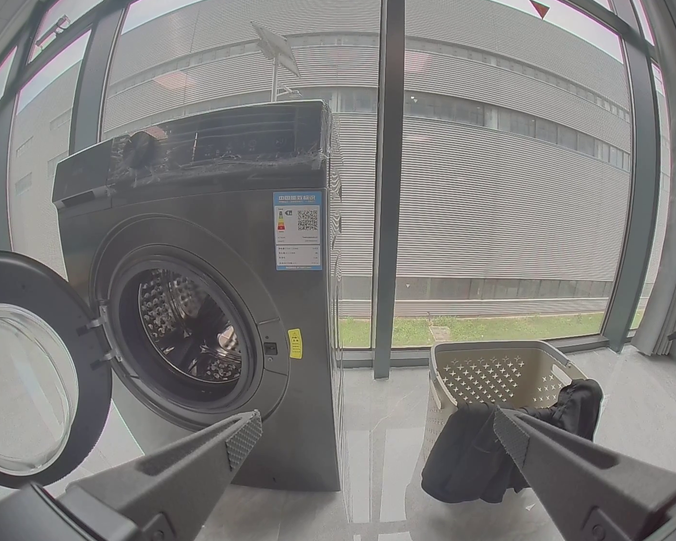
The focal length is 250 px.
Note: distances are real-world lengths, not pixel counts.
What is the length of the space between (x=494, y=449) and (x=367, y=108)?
1.111m

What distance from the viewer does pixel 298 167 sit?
326mm

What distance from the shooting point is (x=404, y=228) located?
0.989 meters

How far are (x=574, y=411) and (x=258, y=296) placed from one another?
647 mm

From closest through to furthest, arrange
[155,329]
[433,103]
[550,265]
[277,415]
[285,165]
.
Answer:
[285,165]
[277,415]
[155,329]
[433,103]
[550,265]

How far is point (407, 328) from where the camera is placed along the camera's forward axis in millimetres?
1095

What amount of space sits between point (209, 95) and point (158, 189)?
88.1 centimetres

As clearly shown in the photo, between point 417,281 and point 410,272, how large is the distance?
5.3 centimetres

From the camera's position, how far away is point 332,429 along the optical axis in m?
0.444

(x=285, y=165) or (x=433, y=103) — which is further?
(x=433, y=103)

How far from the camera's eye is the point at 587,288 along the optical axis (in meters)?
0.988

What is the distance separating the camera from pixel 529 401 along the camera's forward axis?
0.563 meters

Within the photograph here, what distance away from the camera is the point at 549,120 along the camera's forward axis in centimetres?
79.5

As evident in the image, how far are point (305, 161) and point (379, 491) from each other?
2.525 ft

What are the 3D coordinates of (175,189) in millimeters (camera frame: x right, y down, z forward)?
(-247, -124, 341)

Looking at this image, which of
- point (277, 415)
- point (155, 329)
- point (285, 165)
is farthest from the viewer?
point (155, 329)

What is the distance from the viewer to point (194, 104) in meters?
0.912

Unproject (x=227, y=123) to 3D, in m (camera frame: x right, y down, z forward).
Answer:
(-0.161, -0.209, 0.319)

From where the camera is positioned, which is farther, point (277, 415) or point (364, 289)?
point (364, 289)

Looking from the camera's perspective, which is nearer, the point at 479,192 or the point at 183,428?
the point at 183,428

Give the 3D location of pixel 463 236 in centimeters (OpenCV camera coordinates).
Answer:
(52.8, -15.0, 97.5)

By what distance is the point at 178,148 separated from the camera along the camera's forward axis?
0.326m

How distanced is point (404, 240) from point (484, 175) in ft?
1.456
